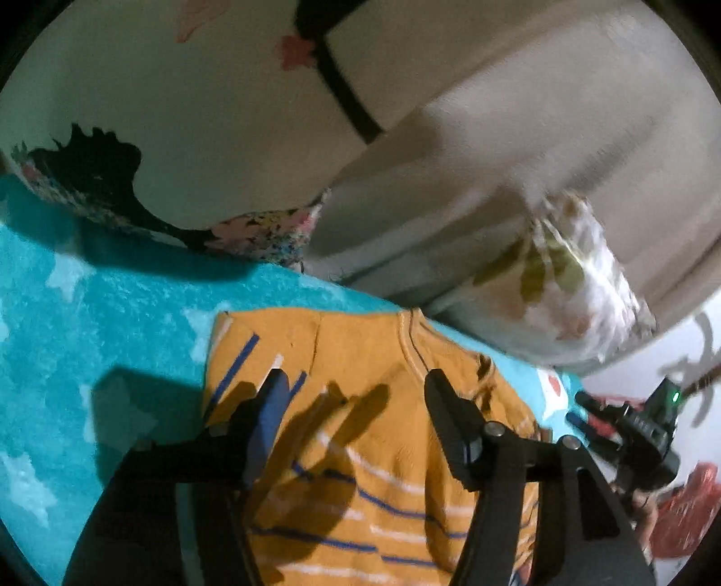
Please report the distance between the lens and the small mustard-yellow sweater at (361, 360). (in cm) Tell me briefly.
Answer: Roughly 21.7 cm.
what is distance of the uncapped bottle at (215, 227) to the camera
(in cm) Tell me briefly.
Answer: I can't tell, because I don't see any uncapped bottle.
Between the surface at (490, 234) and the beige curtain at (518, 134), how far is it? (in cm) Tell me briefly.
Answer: Around 10.3 cm, point to point.
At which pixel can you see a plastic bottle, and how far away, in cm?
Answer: I'd need a view that shows the plastic bottle, and this one doesn't.
